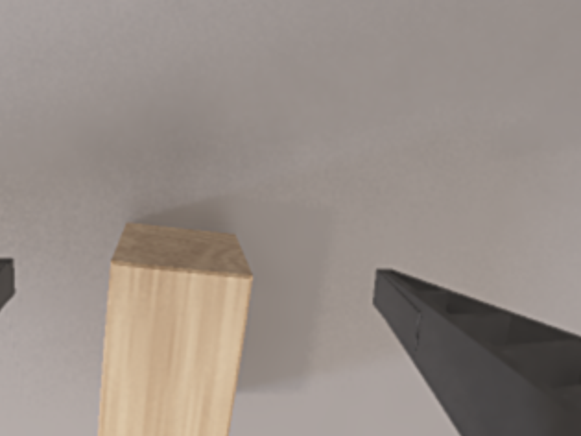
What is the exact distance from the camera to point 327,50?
0.275 meters

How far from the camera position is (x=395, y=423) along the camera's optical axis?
320 mm

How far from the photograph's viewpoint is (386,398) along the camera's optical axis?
31.6 cm

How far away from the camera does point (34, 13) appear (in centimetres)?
24.7

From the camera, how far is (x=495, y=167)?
0.991 ft

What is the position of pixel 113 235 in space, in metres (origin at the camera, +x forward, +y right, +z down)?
(0.273, -0.082, 0.009)

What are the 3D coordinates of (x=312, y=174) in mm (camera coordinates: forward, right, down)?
(285, 10, -20)

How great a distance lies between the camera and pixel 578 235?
1.050ft

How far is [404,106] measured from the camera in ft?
0.942

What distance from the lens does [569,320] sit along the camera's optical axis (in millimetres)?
330

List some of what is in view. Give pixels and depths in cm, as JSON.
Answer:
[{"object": "block", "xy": [172, 348], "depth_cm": 21.6}]
